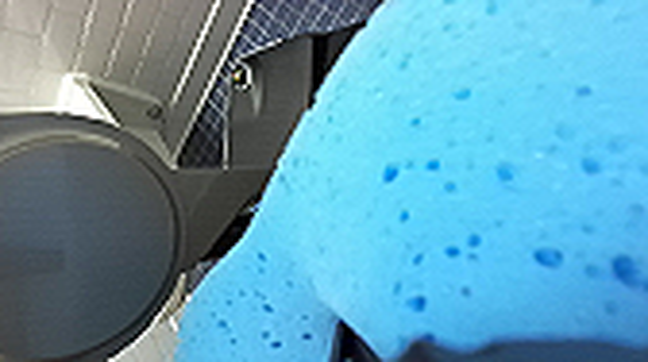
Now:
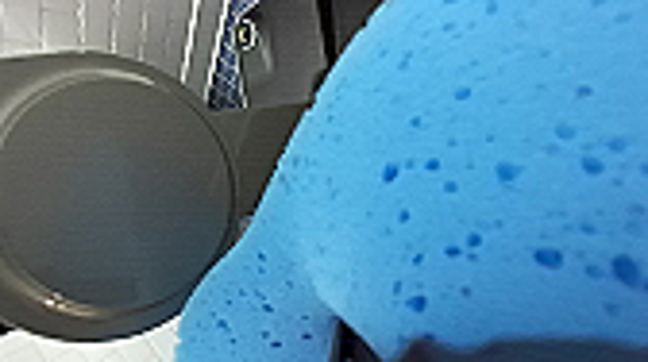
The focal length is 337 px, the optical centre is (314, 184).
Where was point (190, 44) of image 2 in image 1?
[190, 67]
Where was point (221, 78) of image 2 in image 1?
[212, 105]
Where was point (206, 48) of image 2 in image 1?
[204, 73]
